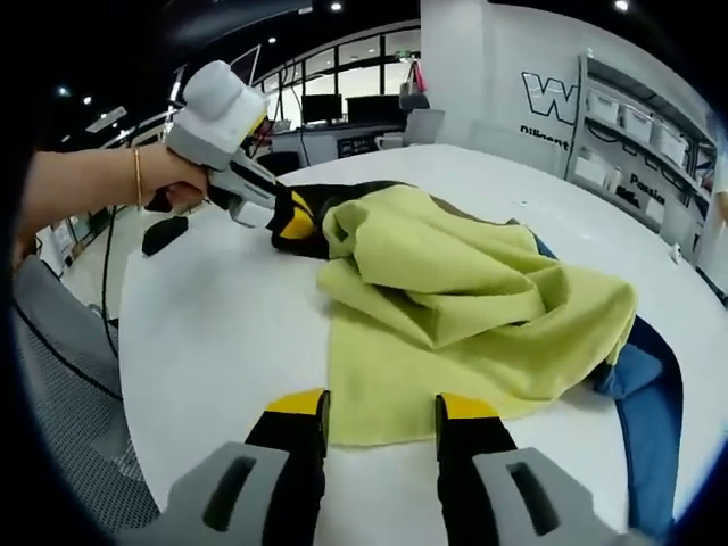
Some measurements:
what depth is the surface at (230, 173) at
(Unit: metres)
0.148 metres
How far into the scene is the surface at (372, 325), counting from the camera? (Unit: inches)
6.2 inches
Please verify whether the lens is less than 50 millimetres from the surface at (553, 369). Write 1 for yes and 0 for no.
0
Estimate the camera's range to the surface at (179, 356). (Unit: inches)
5.1 inches
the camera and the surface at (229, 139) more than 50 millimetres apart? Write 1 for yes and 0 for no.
1
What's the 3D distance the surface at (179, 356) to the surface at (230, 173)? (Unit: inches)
5.8 inches
